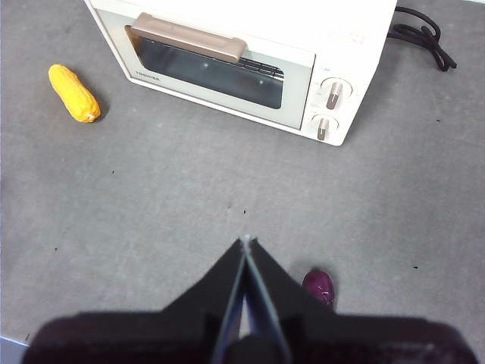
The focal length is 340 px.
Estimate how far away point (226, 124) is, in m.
0.56
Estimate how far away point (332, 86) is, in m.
0.39
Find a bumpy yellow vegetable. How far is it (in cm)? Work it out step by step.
Pixel: (81, 104)
Endpoints: (62, 100), (83, 86)
Size in pixels = sqrt((83 - 62)**2 + (100 - 86)**2) = 25 px
Real size ~ 4.0 cm
Depth = focal length * real size / size in pixels = 340 * 4.0 / 25 = 54.4 cm
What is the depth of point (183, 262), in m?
0.48
